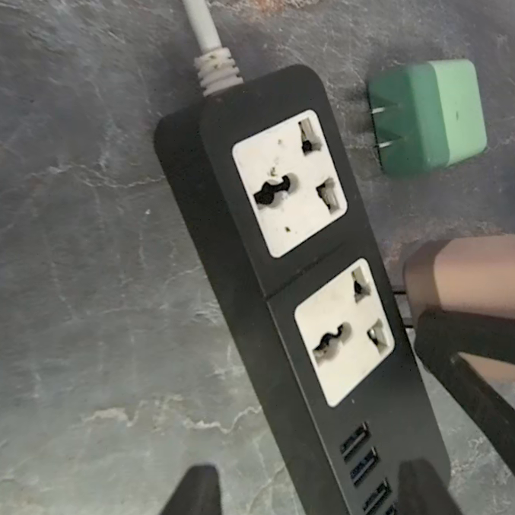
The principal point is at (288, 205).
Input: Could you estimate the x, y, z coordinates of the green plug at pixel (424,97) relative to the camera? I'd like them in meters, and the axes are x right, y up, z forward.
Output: (0.049, 0.038, 0.205)
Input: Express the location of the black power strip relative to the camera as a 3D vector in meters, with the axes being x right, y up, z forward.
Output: (-0.014, 0.013, 0.151)
